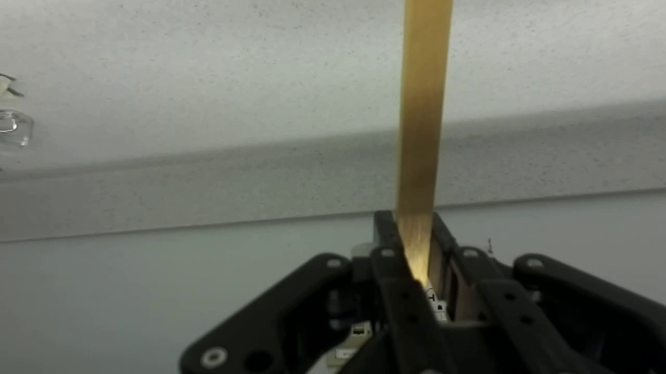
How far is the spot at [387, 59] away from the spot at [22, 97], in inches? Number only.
15.8

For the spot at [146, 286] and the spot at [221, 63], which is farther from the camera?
spot at [146, 286]

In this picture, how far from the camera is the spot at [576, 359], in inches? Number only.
2.9

